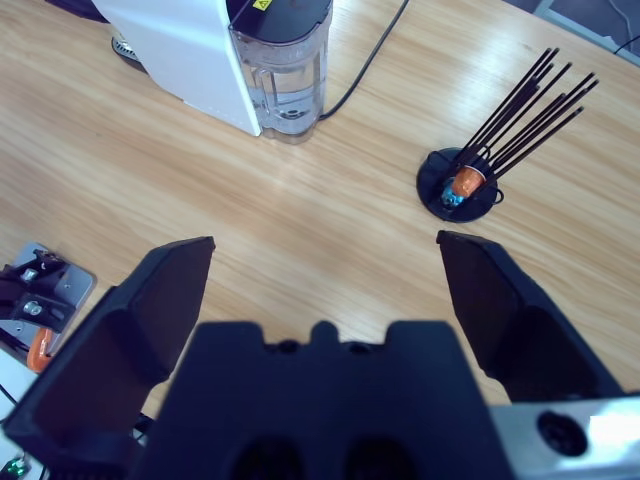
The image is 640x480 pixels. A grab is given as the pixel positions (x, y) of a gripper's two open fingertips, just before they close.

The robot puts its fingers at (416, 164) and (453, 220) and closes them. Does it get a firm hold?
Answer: No

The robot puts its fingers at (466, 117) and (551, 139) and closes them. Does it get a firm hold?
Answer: No

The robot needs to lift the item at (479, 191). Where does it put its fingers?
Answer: [[503, 80], [567, 140]]

